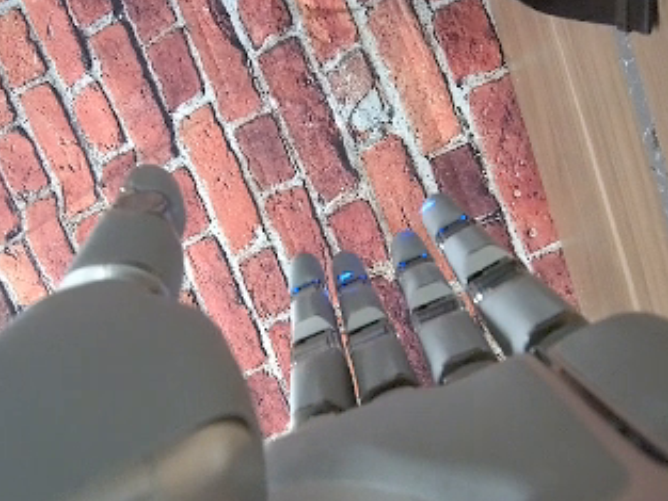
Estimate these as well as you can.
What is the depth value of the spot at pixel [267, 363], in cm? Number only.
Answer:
64.1
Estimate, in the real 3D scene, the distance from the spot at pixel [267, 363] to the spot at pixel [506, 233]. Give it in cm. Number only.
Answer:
34.5
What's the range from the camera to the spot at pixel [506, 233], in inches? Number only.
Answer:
22.4
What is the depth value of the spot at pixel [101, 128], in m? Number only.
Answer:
0.659
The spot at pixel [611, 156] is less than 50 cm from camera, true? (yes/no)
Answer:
yes
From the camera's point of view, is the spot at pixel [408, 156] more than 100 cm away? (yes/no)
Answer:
no
